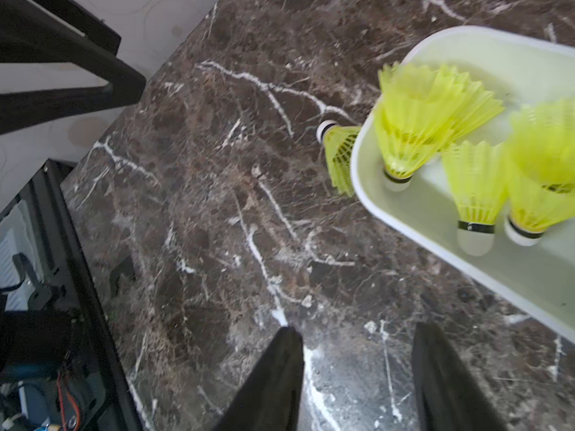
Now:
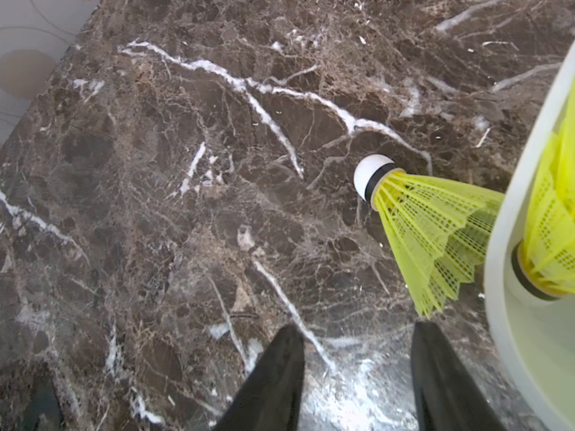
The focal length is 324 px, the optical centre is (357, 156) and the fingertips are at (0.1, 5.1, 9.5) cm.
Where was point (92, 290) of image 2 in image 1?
[161, 203]
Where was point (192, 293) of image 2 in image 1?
[221, 201]
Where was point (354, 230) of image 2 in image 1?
[316, 164]
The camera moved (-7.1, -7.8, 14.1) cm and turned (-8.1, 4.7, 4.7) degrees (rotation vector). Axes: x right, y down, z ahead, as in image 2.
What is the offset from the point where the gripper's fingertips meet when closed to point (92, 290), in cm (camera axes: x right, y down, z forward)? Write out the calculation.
In image 1: (161, 203)
Lens distortion: small
Without the rotation = (161, 203) rotated by (8.1, -4.7, -4.7) degrees = (129, 176)
Shift in y = 176 - 290 = -114 px
Pixels from centre = 176 - 156 = 20 px
Depth = (focal length × move down - pixels from centre × move ahead) / shift = (324 × (-7.8) - 20 × 14.1) / (-114) = (-2527.2 - 282) / (-114) = -2809.2 / (-114) = 24.6 cm
Right of the camera ≈ -20.3 cm
Down from the camera ≈ 9.6 cm
Offset = (right, down, depth) - fingertips = (-20.3, 9.6, 24.6) - (0.1, 5.1, 9.5) = (-20.4, 4.5, 15.1) cm
Between the fingers? no
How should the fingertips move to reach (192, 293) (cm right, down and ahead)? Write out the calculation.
In image 1: (221, 201)
Lens distortion: small
Without the rotation = (221, 201) rotated by (8.1, -4.7, -4.7) degrees = (193, 168)
Shift in y = 168 - 293 = -125 px
Pixels from centre = 168 - 156 = 12 px
Depth = (focal length × move down - pixels from centre × move ahead) / shift = (324 × (-7.8) - 12 × 14.1) / (-125) = (-2527.2 - 169.2) / (-125) = -2696.4 / (-125) = 21.6 cm
Right of the camera ≈ -11.1 cm
Down from the camera ≈ 8.6 cm
Offset = (right, down, depth) - fingertips = (-11.1, 8.6, 21.6) - (0.1, 5.1, 9.5) = (-11.2, 3.5, 12.1) cm
Between the fingers? no
